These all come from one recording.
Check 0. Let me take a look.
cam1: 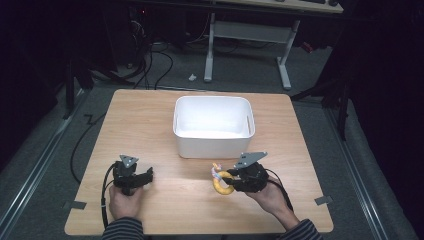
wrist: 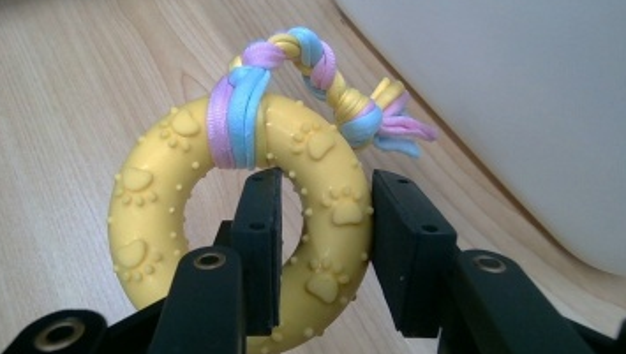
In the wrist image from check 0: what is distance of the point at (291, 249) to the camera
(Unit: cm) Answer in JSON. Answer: {"answer_cm": 18.9}
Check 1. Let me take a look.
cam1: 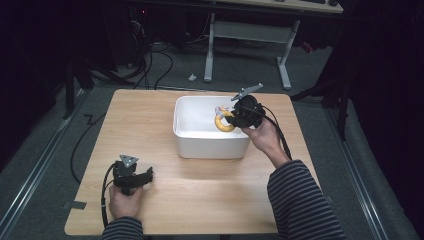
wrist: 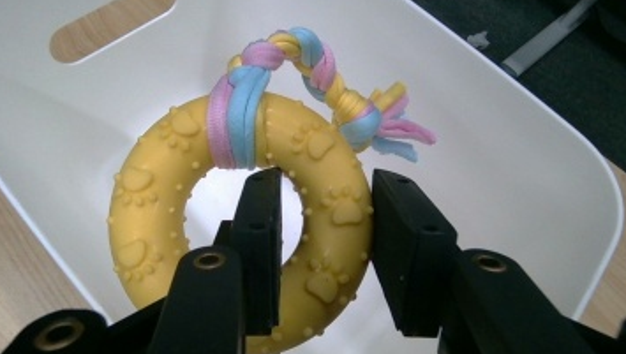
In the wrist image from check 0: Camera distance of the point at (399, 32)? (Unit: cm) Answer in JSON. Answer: {"answer_cm": 20.0}
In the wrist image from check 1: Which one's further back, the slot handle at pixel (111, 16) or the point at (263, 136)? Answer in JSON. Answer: {"answer": "slot handle at pixel (111, 16)"}
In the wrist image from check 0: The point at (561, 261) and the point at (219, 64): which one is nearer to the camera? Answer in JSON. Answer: {"answer": "point at (561, 261)"}
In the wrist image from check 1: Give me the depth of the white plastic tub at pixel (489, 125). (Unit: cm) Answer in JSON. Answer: {"answer_cm": 19.8}
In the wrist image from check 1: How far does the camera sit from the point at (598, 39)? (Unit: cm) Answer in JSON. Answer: {"answer_cm": 144.7}
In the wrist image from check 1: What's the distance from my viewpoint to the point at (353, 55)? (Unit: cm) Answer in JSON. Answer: {"answer_cm": 23.4}
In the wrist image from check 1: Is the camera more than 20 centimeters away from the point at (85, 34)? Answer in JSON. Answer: {"answer": true}
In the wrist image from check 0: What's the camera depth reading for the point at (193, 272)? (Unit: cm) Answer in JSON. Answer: {"answer_cm": 6.5}
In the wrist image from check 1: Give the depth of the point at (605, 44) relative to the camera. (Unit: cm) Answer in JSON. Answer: {"answer_cm": 144.1}
